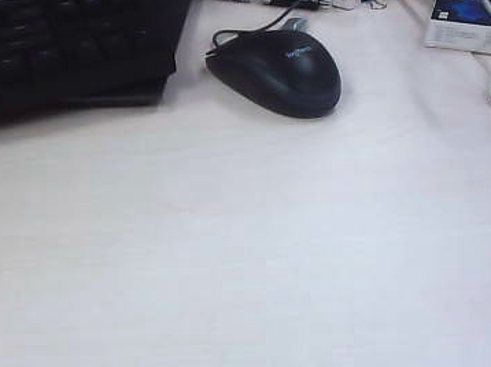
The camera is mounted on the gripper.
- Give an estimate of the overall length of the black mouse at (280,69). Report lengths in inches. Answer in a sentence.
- The length of the black mouse at (280,69) is about 3.5 inches.
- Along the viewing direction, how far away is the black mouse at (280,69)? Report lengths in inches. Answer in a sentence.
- Seen from the camera, the black mouse at (280,69) lies at a depth of 15.8 inches.
